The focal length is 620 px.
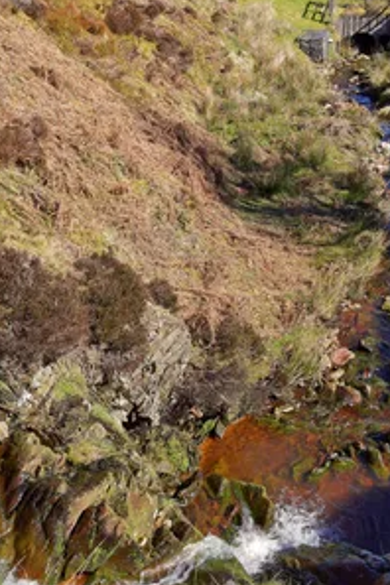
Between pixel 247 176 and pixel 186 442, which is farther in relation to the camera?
pixel 247 176

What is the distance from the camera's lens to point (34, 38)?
1400 centimetres

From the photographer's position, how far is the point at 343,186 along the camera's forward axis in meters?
16.6

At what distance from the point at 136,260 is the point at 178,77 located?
28.8 feet

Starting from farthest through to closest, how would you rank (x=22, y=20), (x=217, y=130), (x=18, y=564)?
(x=217, y=130) → (x=22, y=20) → (x=18, y=564)

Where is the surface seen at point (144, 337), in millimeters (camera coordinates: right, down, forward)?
(-732, 645, 9772)

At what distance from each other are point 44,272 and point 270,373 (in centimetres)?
431

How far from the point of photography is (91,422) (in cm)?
879

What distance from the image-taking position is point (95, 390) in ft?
30.8

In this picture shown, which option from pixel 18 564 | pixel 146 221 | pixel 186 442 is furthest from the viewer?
pixel 146 221

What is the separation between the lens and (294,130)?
1880cm

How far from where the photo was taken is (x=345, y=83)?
2581 cm

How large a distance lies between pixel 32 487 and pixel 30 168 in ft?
17.3

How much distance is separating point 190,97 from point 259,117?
8.23 feet

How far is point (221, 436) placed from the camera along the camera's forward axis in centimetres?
1033

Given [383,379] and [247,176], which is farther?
[247,176]

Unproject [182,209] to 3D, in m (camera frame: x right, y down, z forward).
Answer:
(-0.27, -1.77, 13.23)

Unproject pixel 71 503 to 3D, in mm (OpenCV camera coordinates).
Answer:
(-1353, 2330, 7712)

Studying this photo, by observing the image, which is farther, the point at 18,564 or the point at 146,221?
the point at 146,221

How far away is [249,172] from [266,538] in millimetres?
9817

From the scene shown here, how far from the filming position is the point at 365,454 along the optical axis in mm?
9936

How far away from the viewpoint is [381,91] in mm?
24531

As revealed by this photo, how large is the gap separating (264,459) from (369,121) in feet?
48.5
